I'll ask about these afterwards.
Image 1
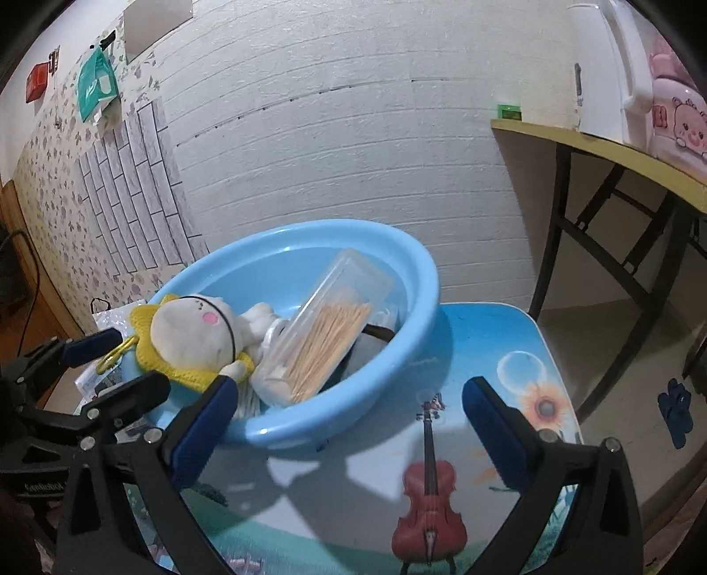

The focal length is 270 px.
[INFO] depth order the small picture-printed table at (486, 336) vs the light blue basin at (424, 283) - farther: The small picture-printed table
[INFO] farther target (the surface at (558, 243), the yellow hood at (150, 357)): The surface at (558, 243)
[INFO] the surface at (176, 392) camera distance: 0.15 m
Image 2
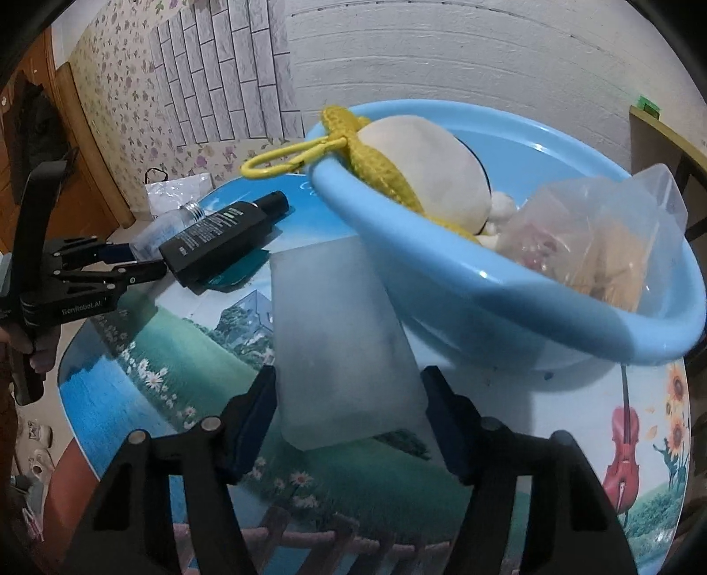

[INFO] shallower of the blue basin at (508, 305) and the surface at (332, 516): The blue basin at (508, 305)
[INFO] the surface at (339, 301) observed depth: 0.13 m
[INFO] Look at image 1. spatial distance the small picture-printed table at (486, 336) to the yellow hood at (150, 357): 0.29 m
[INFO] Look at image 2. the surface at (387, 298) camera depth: 0.13 m
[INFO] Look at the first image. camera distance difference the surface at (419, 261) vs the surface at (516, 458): 0.13 m
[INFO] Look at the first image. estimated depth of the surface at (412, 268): 0.20 m
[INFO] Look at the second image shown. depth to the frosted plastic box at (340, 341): 0.12 m
